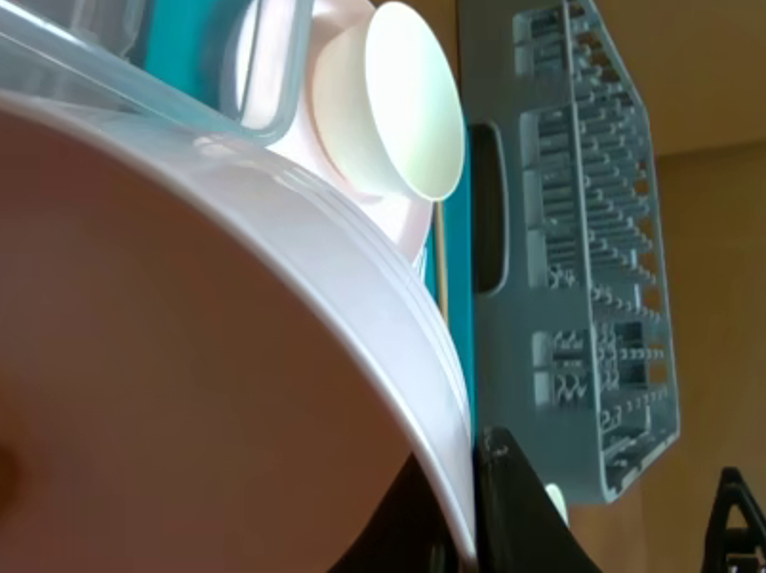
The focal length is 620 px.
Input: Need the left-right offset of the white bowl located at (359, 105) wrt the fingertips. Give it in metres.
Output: 0.058 metres left
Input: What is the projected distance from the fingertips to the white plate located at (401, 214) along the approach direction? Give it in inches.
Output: 11.5 inches
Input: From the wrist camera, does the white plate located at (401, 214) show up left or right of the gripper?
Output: left
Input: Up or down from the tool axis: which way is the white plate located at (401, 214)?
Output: down
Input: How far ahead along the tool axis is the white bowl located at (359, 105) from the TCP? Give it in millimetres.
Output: 252 millimetres
